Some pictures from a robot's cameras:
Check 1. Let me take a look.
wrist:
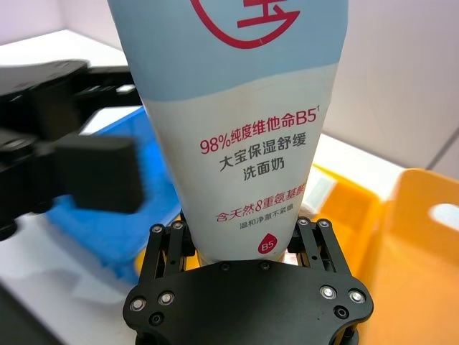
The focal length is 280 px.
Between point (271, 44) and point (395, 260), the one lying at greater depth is point (395, 260).
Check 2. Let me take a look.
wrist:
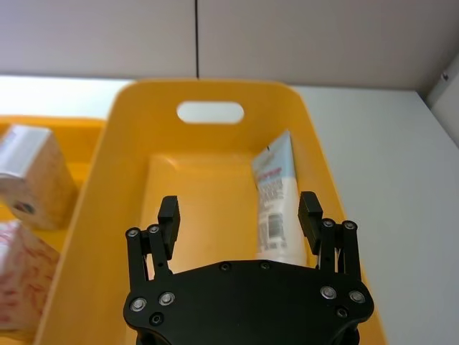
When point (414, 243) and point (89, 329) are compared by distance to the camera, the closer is point (89, 329).
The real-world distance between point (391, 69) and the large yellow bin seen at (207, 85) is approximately 35.4 centimeters.
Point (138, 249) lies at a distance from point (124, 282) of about 16.0 centimeters.
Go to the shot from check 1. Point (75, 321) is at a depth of 27.9 centimeters.
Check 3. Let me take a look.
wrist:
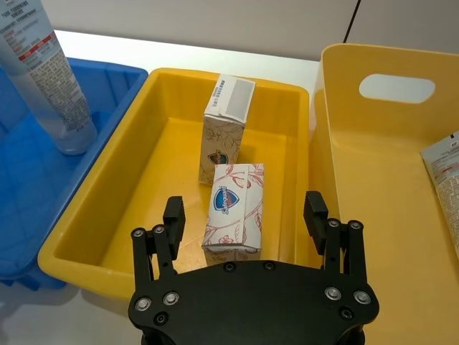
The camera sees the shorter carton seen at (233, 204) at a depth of 17.3 centimeters.
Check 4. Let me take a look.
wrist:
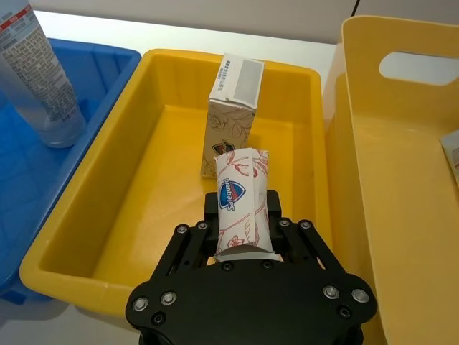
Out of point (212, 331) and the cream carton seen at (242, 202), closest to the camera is point (212, 331).
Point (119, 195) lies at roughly 24.7 centimeters from the camera.
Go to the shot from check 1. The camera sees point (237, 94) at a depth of 8.0 centimeters.
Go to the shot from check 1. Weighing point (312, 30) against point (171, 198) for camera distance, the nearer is point (312, 30).
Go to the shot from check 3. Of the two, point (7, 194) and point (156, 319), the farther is point (7, 194).
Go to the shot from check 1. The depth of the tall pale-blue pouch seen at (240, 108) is 8.2 centimeters.
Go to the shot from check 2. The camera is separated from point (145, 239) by 14.7 centimeters.
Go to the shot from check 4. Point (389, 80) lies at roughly 29.5 centimeters from the camera.
